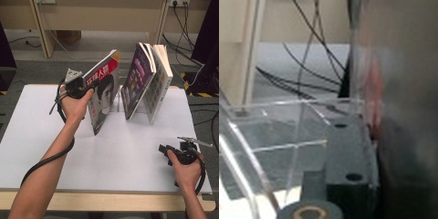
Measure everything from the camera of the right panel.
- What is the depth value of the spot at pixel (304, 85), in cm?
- I'd estimate 210.8 centimetres.
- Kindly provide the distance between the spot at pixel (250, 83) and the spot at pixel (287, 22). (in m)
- The distance is about 0.305 metres.
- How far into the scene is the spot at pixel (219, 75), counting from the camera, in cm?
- It's roughly 195.0 centimetres from the lens.
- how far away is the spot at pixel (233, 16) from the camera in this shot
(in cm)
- 154.7 centimetres or so.
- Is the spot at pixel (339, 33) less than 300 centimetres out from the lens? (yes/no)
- Yes
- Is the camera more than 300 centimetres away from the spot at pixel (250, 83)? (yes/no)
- No
